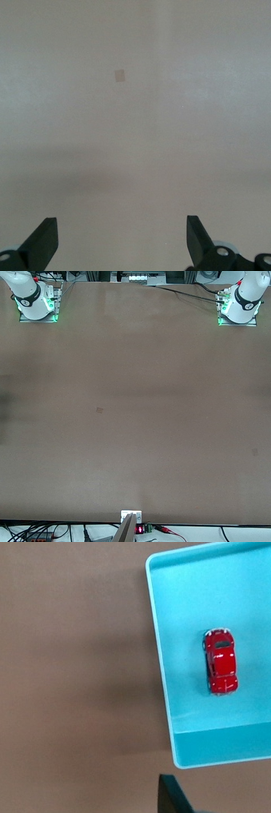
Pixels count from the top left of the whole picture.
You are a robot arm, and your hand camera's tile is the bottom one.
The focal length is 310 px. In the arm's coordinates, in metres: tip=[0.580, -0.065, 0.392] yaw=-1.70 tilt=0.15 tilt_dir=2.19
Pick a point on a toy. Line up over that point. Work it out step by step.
Toy: pixel (220, 663)
Going straight down, the gripper lands at: (106, 655)
Gap right in the picture ≈ 0.186 m
Gap up in the picture ≈ -0.004 m
Picture right, in the arm's axes = (cos(yaw), sin(yaw)) = (cos(-1.70), sin(-1.70)) = (-0.129, -0.992)
Picture up, in the arm's axes = (-sin(yaw), cos(yaw)) = (0.992, -0.129)
Move = gap right × picture right + gap up × picture up = 0.186 × (-0.129, -0.992) + (-0.004) × (0.992, -0.129) = (-0.028, -0.184) m
Goal = tip + move = (0.580, -0.065) + (-0.028, -0.184) = (0.552, -0.249) m
Distance to move = √((-0.028)² + (-0.184)²) = 0.186 m
Lined up before the move (within 0.02 m)? 0.186 ≥ 0.02, so no
